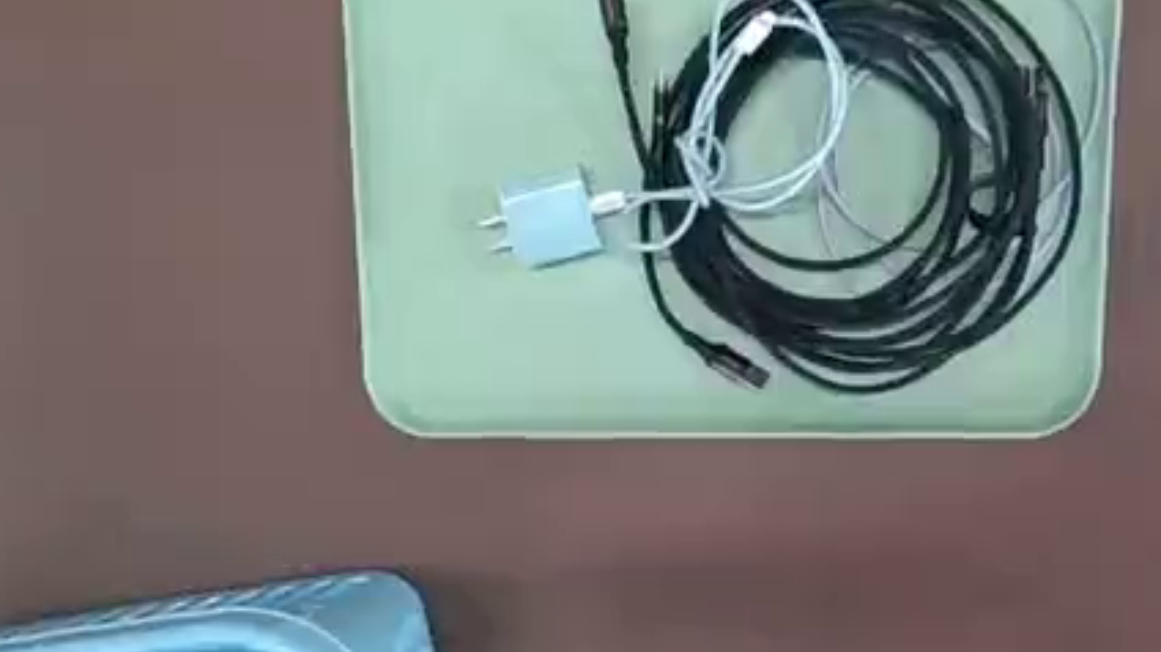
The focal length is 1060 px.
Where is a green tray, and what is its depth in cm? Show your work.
Position in the image: (455, 157)
Edges: (351, 165), (1113, 165)
Span in the image = 1113 - 351 = 762 px
Real span ≈ 38.3 cm
Distance from the camera = focal length × real span / span in the image = 1060 × 38.3 / 762 = 53.3 cm
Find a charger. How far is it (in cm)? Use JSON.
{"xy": [549, 217], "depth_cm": 53.9}
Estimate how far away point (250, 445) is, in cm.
56.6
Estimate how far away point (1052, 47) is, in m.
0.52
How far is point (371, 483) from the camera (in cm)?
56.8
